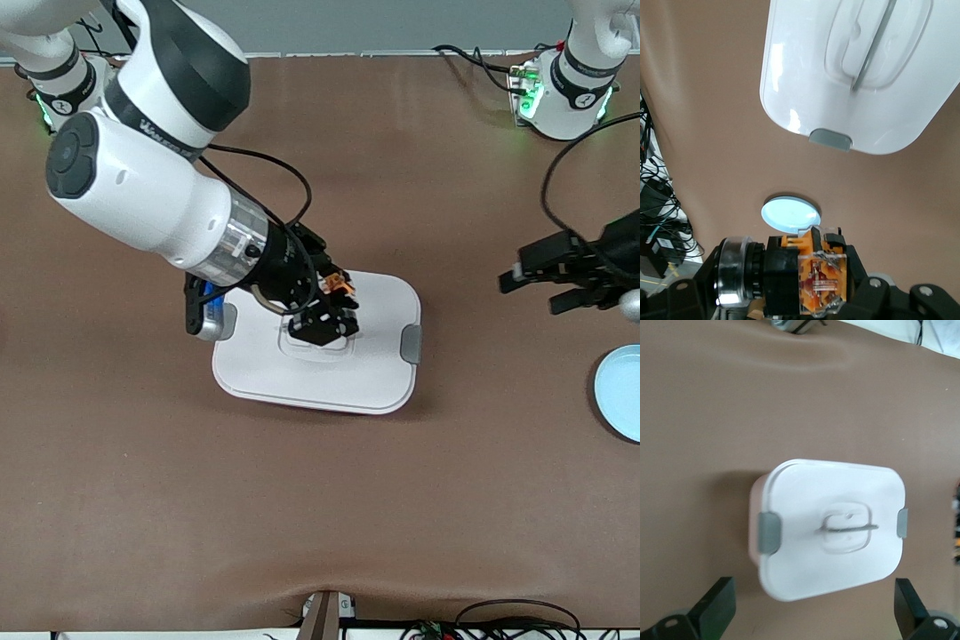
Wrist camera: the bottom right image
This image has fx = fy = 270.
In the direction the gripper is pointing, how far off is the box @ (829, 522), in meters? 0.320
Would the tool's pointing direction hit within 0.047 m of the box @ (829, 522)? Yes
